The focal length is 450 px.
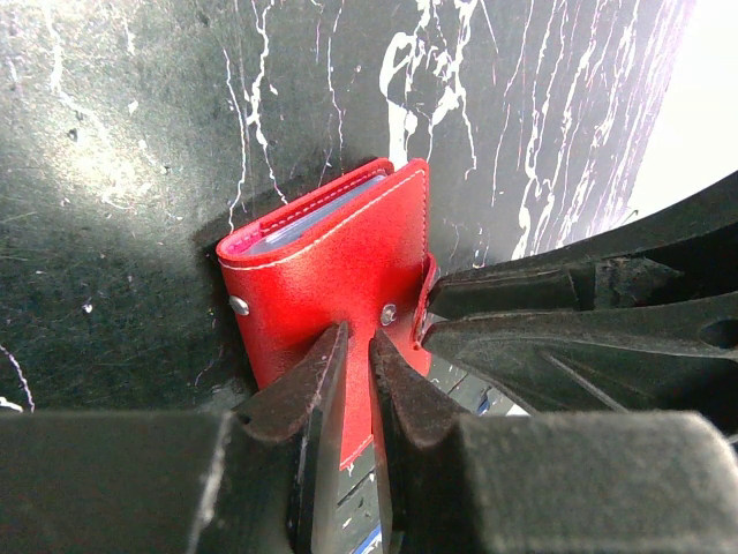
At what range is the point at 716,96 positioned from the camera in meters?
0.535

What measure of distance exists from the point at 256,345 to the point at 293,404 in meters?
0.049

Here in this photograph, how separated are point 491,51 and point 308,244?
0.439ft

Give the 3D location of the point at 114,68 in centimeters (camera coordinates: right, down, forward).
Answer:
(-4.7, -4.1, 8.6)

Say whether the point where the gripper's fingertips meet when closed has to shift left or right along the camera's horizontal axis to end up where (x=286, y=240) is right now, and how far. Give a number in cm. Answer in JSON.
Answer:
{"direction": "left", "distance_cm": 1.9}

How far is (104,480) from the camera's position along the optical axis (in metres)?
0.031

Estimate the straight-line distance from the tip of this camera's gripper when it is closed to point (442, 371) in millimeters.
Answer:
150

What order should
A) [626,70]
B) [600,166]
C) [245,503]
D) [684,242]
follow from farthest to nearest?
[600,166] > [626,70] > [684,242] > [245,503]

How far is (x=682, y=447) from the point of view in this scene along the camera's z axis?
3.3 cm

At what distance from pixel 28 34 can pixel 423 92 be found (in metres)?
0.123

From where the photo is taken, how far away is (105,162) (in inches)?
3.58

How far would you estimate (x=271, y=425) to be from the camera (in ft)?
0.237

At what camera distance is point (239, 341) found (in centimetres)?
13.7

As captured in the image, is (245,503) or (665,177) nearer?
(245,503)

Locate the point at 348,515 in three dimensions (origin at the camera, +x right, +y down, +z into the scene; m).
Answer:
(-0.007, 0.135, 0.259)

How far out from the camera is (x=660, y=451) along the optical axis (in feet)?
0.106

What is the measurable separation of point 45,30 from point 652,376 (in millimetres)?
167

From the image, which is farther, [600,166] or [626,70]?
[600,166]

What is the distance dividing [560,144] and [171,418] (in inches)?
12.75

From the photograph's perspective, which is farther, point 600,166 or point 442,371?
point 600,166

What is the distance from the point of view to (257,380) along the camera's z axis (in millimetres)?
141

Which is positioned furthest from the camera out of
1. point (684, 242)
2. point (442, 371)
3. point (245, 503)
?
point (442, 371)

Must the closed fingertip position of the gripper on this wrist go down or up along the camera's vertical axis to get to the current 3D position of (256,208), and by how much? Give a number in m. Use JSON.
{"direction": "up", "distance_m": 0.039}

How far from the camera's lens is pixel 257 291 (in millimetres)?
116

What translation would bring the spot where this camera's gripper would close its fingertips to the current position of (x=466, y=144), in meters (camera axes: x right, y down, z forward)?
(0.049, -0.080, 0.053)

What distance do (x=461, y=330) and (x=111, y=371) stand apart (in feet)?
0.321

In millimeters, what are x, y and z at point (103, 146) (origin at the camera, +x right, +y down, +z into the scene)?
(-51, -27, 89)
